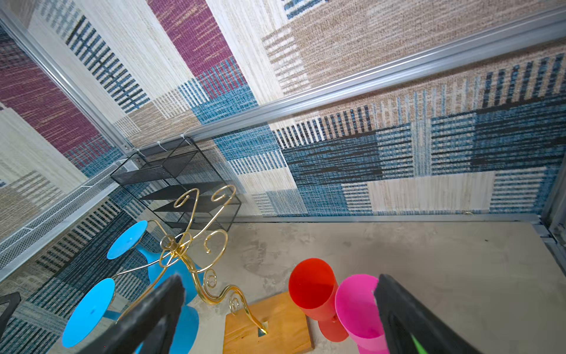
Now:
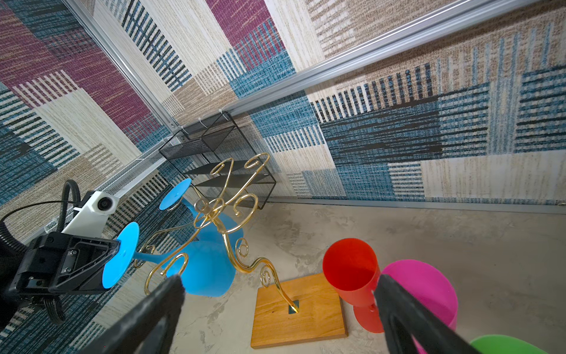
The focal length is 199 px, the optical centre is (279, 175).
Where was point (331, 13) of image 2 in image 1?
[287, 59]
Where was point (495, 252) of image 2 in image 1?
[424, 256]
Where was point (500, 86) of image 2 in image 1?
[417, 126]
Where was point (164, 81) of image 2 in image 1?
[116, 103]
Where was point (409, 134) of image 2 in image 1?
[356, 160]
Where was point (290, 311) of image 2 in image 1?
[259, 334]
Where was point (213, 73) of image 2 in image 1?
[174, 99]
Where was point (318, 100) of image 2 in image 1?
[279, 129]
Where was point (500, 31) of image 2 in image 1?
[413, 87]
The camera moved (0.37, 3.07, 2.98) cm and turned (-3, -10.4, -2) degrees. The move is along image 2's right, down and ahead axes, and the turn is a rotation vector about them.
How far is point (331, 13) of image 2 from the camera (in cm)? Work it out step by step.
Match in image 1: (287, 59)
Lens distortion: small, but non-square pixels can throw off triangulation
Estimated depth ≈ 36.7 cm
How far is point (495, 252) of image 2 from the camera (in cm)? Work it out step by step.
Match in image 1: (424, 256)
Lens distortion: small
With the camera's turn undone = (424, 256) rotated by (3, 10.4, 2) degrees = (481, 263)
Parallax in x = 481 − 495 = -14 px
Pixels from centre = 481 − 279 = 202 px
Depth = (focal length × move right − pixels from centre × move ahead) / parallax = (199 × 0.37 − 202 × 2.98) / (-14) = (73.63 − 601.96) / (-14) = -528.33 / (-14) = 37.7 cm
